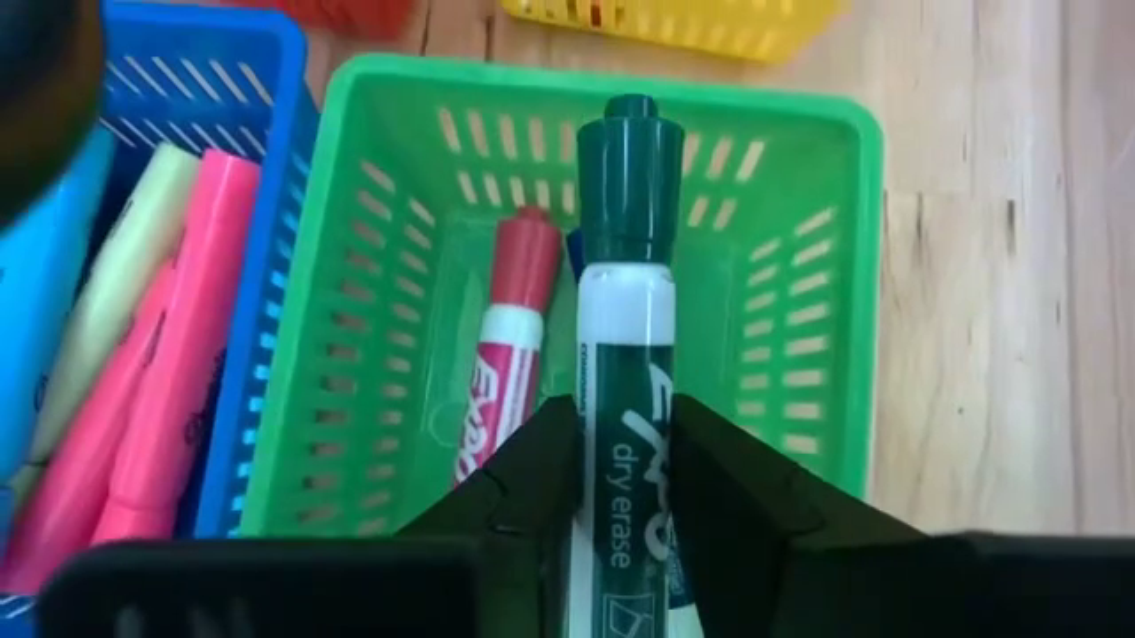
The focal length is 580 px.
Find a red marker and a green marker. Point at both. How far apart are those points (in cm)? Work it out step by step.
Red marker: at (525, 257), depth: about 15.2 cm
Green marker: at (628, 142), depth: about 9.1 cm
Gap across the image: about 2.4 cm
Depth gap = 15.2 - 9.1 = 6.1 cm
Distance = sqrt(gap across the image^2 + depth gap^2) = sqrt(2.4^2 + 6.1^2) = 6.6 cm
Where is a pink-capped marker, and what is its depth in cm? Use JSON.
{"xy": [164, 431], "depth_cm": 14.4}
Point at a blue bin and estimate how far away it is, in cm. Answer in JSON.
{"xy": [203, 80], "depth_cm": 13.9}
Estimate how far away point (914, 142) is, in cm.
17.3
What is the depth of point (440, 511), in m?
0.064
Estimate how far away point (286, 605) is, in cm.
3.6
